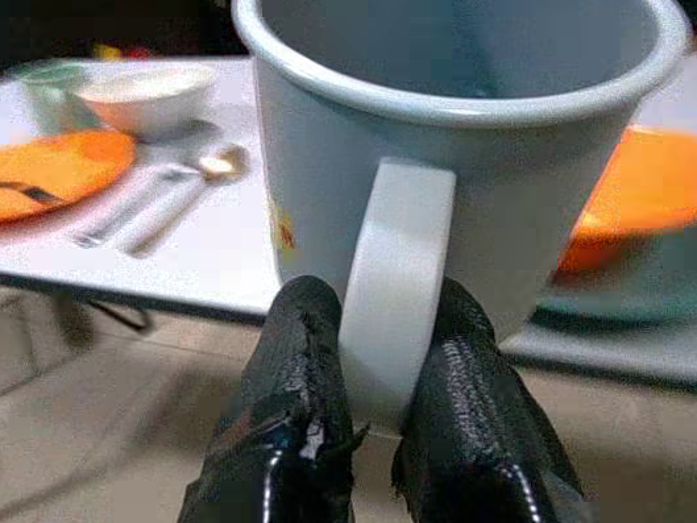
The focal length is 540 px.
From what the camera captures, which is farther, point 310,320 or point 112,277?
point 112,277

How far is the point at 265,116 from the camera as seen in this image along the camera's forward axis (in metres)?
0.113

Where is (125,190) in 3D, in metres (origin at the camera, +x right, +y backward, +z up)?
(-0.214, -0.501, 0.068)

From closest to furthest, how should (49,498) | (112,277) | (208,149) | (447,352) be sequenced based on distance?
1. (447,352)
2. (112,277)
3. (208,149)
4. (49,498)

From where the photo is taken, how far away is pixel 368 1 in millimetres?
135

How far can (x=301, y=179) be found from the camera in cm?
11.0

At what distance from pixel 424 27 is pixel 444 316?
0.319 ft

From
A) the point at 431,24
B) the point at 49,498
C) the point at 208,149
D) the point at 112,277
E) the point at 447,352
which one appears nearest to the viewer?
the point at 447,352

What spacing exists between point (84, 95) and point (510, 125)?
2.202 feet

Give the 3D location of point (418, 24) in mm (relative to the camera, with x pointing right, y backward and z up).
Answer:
(19, -142, 64)

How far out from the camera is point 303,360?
0.214ft

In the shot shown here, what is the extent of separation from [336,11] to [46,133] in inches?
24.54

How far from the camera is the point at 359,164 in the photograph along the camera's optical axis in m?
0.093

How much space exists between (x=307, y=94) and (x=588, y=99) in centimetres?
4.4

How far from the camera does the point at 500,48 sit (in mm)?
140

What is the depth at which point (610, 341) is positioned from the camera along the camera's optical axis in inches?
11.66

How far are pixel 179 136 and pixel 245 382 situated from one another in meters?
0.594

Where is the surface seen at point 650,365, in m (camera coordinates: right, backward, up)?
(0.157, -0.286, -0.054)

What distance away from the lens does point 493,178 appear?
89 millimetres

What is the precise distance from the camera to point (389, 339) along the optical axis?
7.0 cm

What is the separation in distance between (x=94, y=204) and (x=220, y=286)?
0.198 metres

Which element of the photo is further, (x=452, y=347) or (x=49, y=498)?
(x=49, y=498)

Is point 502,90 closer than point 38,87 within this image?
Yes
